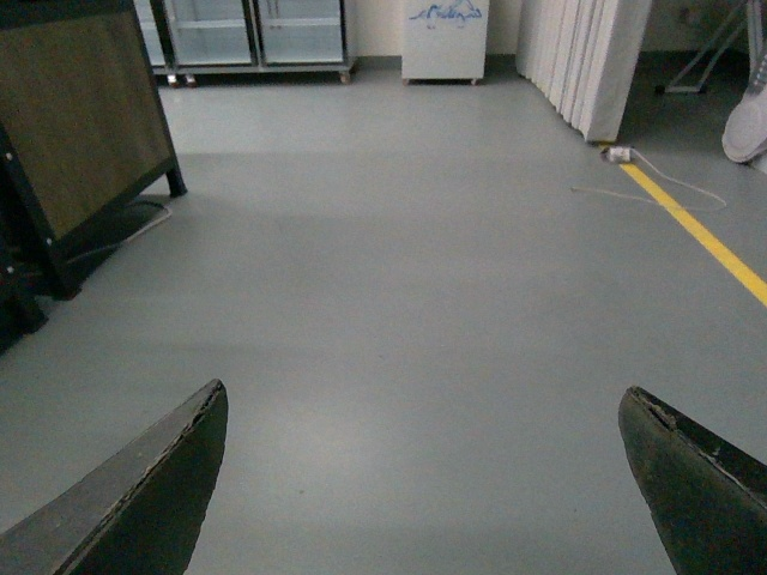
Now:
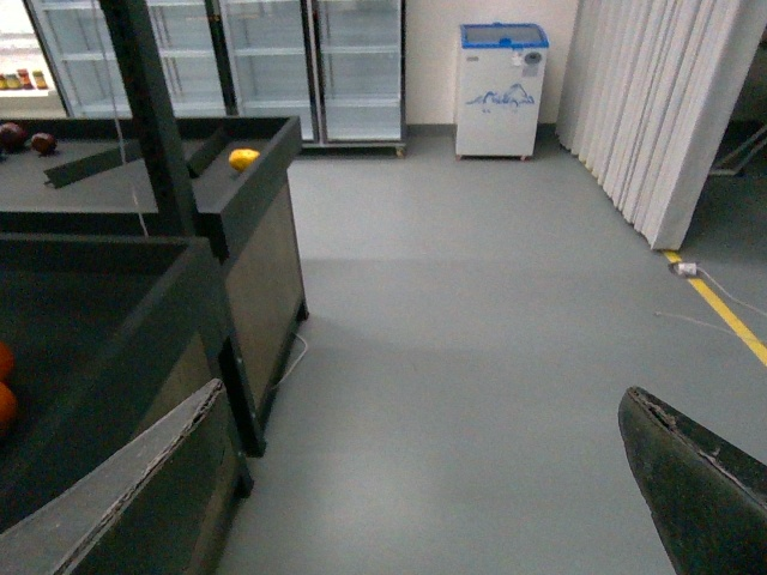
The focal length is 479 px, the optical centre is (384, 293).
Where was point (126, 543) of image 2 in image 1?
on the gripper
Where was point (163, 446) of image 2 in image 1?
on the gripper
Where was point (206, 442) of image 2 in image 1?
on the gripper
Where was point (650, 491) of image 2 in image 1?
on the gripper
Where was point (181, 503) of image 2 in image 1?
on the gripper
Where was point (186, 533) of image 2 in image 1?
on the gripper
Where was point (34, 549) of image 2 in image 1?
on the gripper
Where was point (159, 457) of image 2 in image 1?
on the gripper
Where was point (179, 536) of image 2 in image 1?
on the gripper
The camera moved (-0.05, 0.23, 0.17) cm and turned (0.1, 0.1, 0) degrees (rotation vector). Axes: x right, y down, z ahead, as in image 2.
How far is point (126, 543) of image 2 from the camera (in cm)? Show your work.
Match in image 1: it moves with the camera, so can't triangulate
Depth: about 6.7 cm
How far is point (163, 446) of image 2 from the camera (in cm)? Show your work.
Match in image 1: it moves with the camera, so can't triangulate
Depth: about 7.7 cm
